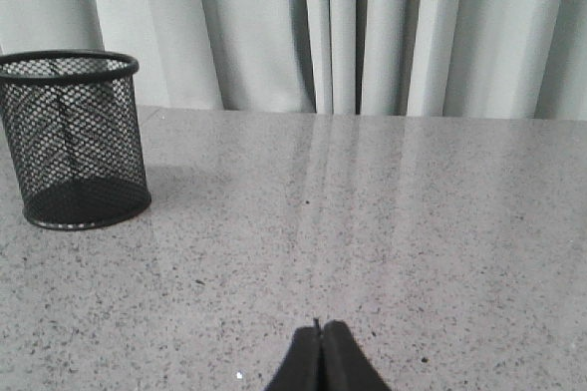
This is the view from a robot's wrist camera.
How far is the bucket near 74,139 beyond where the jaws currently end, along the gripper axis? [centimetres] 19.5 cm
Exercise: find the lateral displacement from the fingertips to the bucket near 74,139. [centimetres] left: 14.5 cm
